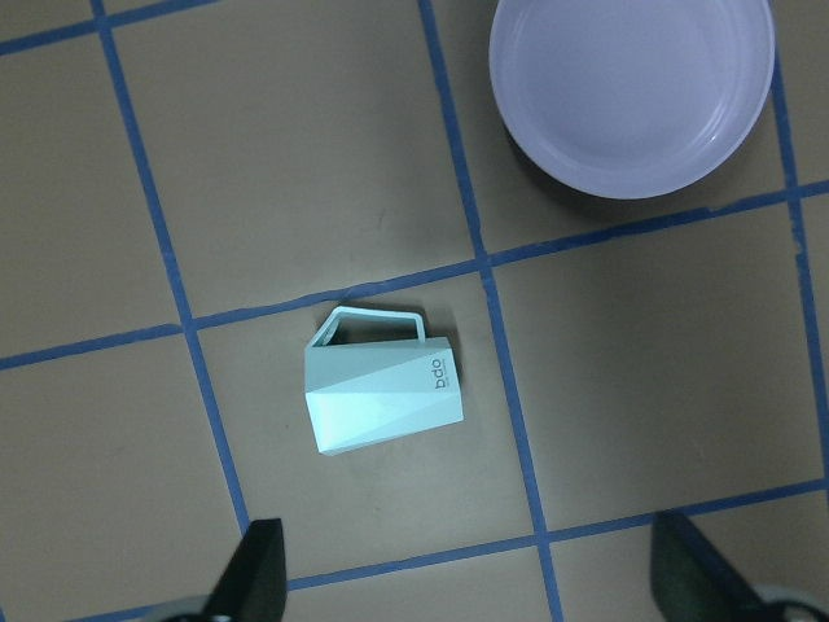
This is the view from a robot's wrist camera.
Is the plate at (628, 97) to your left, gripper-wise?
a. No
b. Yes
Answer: a
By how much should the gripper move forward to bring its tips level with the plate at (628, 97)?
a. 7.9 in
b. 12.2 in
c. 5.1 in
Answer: b
